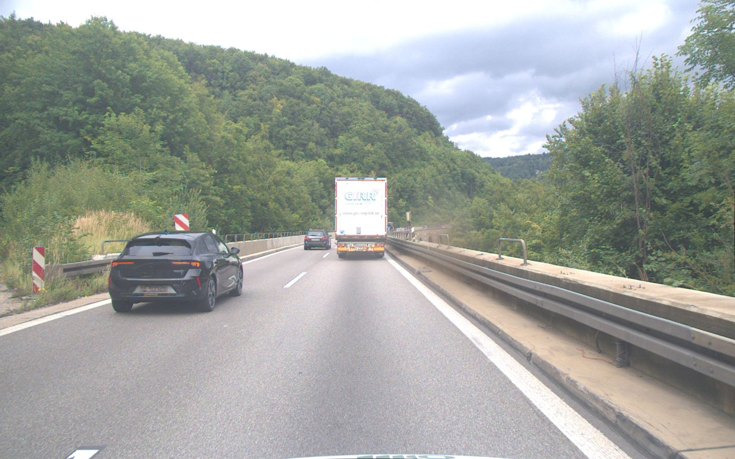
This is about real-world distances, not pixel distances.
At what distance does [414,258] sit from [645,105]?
14741 mm

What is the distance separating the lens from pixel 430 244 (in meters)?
26.1

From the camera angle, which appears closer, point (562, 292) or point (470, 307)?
point (562, 292)

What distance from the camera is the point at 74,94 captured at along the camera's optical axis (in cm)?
5186

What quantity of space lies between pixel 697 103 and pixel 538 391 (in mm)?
14294

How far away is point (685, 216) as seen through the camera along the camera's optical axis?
48.9 feet

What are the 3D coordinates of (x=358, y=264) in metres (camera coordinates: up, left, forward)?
(-1.72, 0.73, 28.90)

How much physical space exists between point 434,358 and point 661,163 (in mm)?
11519

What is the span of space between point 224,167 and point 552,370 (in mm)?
58236

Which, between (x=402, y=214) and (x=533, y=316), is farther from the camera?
(x=402, y=214)

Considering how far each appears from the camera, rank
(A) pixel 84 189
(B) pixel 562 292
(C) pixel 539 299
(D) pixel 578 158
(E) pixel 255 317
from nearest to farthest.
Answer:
1. (B) pixel 562 292
2. (C) pixel 539 299
3. (E) pixel 255 317
4. (D) pixel 578 158
5. (A) pixel 84 189

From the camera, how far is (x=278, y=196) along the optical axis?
252ft

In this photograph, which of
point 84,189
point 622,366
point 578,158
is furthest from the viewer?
point 84,189

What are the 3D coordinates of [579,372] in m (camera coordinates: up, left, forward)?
(-1.40, -2.06, 6.17)

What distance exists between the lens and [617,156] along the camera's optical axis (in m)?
18.7

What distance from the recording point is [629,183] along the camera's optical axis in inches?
668

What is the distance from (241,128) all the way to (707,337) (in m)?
58.6

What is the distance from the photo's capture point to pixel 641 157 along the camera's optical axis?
1672cm

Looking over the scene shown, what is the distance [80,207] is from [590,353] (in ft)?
87.7

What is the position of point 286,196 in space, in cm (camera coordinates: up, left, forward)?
(353, 1106, 7820)

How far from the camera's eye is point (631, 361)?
5.96 meters

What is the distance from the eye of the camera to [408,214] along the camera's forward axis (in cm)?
3414
